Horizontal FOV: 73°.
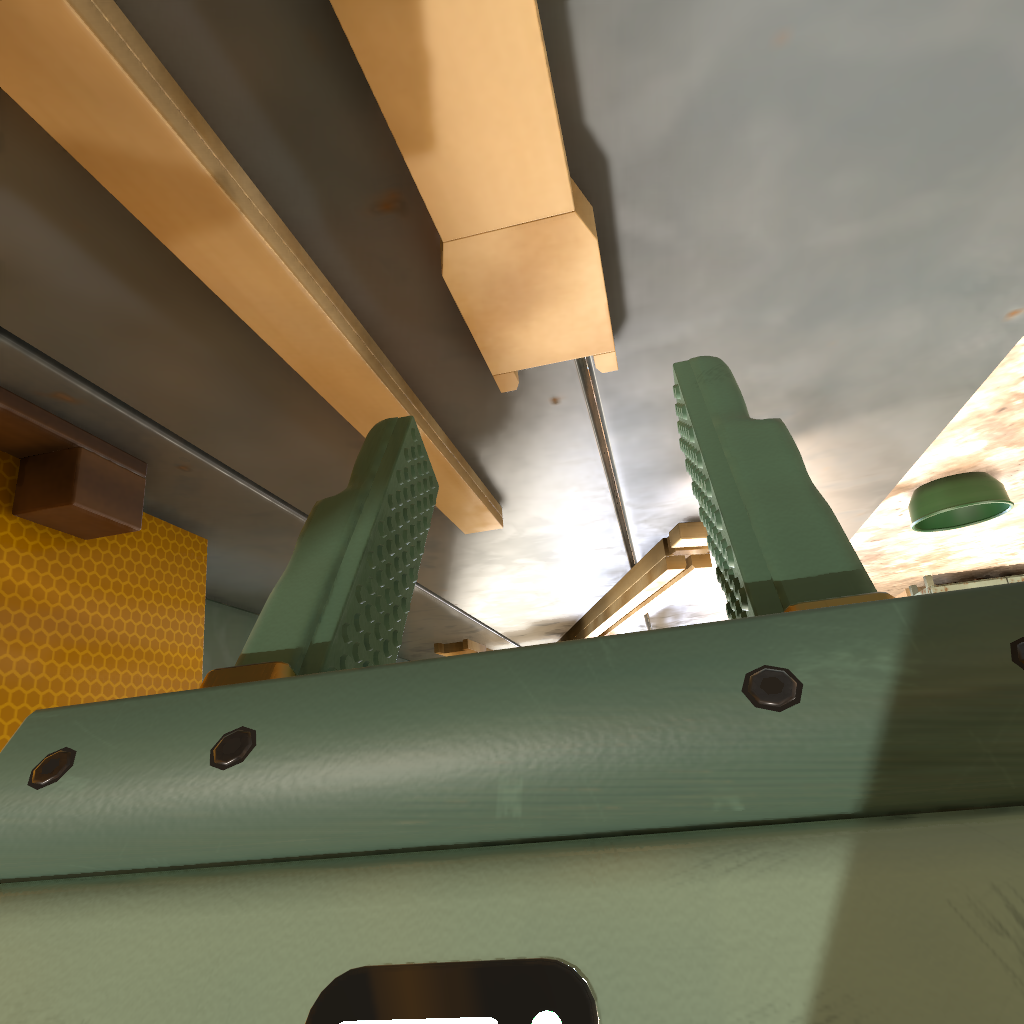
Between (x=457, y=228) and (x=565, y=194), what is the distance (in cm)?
2.3

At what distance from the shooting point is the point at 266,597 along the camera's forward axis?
44.5 centimetres

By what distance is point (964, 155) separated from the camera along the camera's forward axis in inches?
5.75

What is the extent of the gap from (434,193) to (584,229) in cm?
3.3

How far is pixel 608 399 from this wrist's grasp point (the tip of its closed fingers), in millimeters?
89

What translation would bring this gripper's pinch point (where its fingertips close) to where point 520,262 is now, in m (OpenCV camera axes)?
(-0.006, -0.037, 0.000)

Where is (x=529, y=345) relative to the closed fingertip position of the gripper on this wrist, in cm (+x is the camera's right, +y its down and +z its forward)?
(-0.3, -2.6, 3.1)

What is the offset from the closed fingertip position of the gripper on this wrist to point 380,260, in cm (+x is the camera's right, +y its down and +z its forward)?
(-3.9, -4.0, 0.9)

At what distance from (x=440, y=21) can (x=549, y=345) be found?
0.293 feet

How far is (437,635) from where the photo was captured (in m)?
0.631

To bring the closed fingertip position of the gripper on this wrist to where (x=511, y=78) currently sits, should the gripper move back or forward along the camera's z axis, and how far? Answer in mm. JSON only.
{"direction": "back", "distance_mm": 41}

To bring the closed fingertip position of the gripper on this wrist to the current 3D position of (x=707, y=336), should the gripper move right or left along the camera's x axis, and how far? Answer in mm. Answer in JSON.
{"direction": "right", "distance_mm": 50}

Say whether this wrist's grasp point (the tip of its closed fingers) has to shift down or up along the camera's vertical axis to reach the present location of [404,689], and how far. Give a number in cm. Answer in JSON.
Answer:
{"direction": "down", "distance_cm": 3.6}

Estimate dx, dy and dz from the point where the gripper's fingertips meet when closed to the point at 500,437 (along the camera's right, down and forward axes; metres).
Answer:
(-0.012, -0.009, 0.103)

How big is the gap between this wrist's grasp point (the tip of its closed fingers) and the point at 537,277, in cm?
3.6

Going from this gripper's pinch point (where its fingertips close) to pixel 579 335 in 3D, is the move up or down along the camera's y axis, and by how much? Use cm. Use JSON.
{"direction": "up", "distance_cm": 2.8}

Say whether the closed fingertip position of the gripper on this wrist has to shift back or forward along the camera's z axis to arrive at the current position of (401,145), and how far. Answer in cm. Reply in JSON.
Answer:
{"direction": "back", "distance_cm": 3.1}

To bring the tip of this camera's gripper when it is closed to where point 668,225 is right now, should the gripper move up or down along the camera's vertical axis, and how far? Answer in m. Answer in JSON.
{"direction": "up", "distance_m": 0.047}

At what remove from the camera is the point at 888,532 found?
147.45 inches

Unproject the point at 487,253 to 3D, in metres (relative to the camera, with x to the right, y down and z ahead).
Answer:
(-0.005, -0.056, 0.148)
